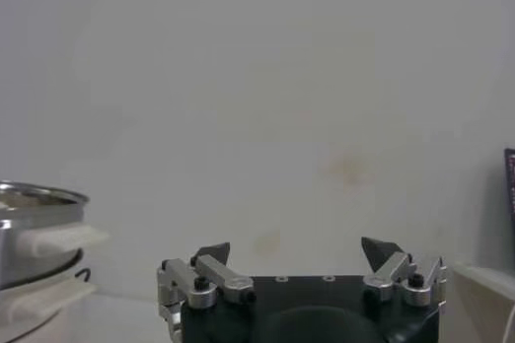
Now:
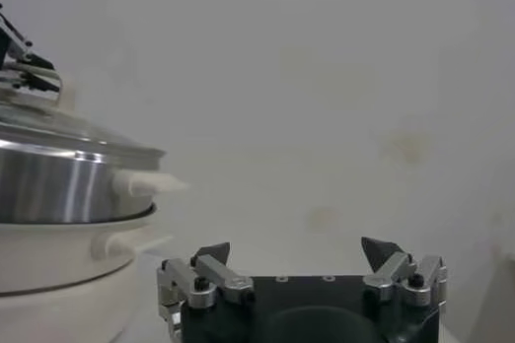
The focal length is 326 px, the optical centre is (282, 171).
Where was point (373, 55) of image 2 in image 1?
[310, 84]
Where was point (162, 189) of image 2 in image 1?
[74, 245]
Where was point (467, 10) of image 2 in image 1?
[395, 38]
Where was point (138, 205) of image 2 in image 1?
[57, 261]
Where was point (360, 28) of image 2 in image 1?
[296, 59]
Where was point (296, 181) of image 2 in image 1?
[242, 210]
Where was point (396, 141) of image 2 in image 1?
[336, 165]
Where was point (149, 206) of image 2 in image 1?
[75, 257]
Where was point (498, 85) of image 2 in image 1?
[429, 106]
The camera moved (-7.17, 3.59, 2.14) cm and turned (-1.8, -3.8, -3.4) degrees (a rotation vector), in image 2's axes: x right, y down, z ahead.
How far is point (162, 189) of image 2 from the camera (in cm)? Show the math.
Match in image 1: (74, 245)
Lens distortion: small
With the camera's turn undone = (74, 245) rotated by (1.8, 3.8, 3.4) degrees = (101, 220)
Parallax in x = 101 - 162 = -61 px
Pixels from centre = 101 - 282 = -181 px
Depth = (focal length * move right - pixels from centre * move ahead) / parallax = (326 * (-7.17) - (-181) * 2.14) / (-61) = (-2337.42 - (-387.34)) / (-61) = -1950.08 / (-61) = 32.0 cm
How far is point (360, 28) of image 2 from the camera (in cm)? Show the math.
Match in image 1: (296, 59)
Lens distortion: small
With the camera's turn undone = (296, 59) rotated by (1.8, 3.8, 3.4) degrees = (325, 48)
Parallax in x = 325 - 360 = -35 px
Pixels from centre = 325 - 282 = 43 px
Depth = (focal length * move right - pixels from centre * move ahead) / parallax = (326 * (-7.17) - 43 * 2.14) / (-35) = (-2337.42 - 92.02) / (-35) = -2429.44 / (-35) = 69.4 cm
